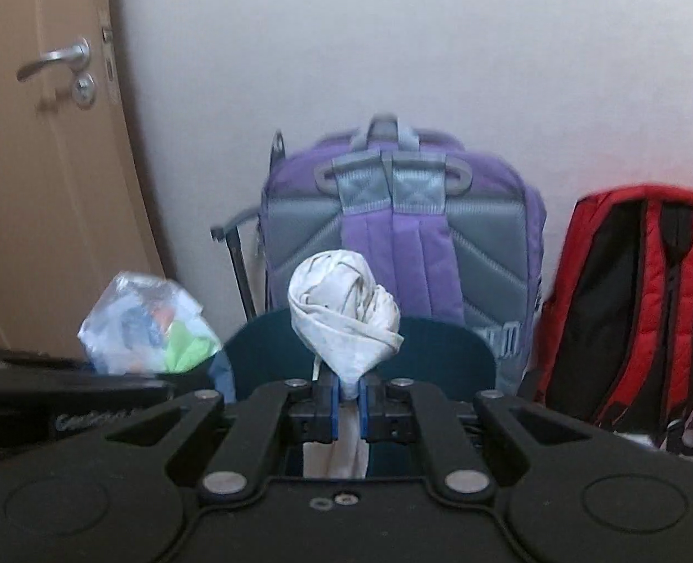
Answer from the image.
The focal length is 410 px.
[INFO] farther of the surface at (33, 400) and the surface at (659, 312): The surface at (659, 312).
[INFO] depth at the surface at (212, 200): 0.69 metres.
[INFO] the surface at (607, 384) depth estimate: 0.45 metres.
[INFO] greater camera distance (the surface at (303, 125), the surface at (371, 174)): The surface at (303, 125).
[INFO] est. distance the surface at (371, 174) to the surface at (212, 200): 0.40 metres.
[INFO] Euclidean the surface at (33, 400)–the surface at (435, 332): 0.31 metres.
